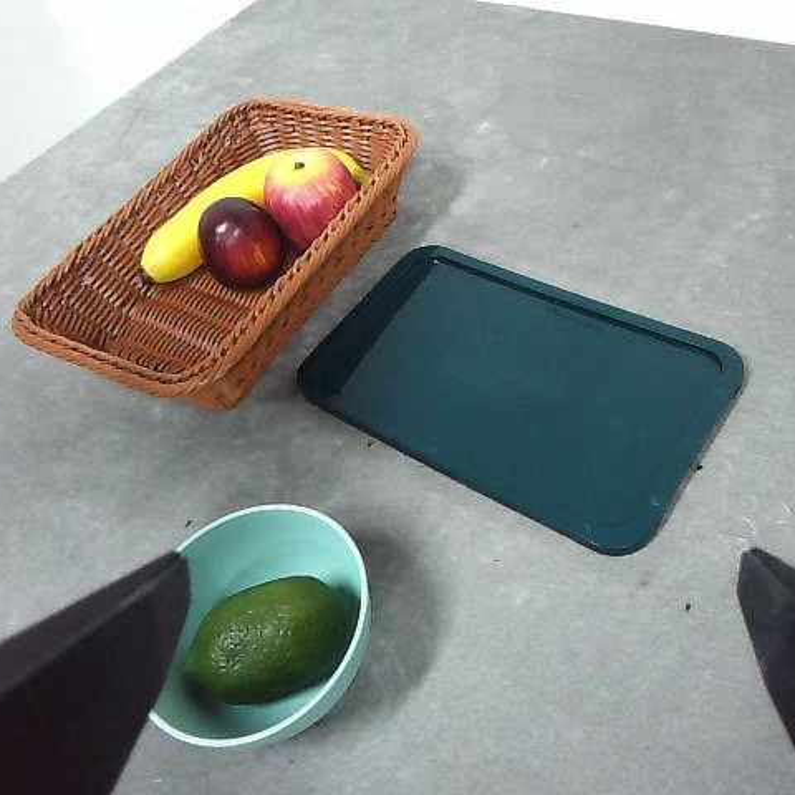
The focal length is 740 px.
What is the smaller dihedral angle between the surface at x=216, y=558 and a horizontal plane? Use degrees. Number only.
69

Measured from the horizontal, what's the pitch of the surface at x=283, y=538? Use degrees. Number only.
67

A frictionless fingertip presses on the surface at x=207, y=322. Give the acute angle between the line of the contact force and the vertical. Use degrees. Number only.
1

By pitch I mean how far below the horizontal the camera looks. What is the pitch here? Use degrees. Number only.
50

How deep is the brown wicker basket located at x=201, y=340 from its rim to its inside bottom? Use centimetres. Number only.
5.1

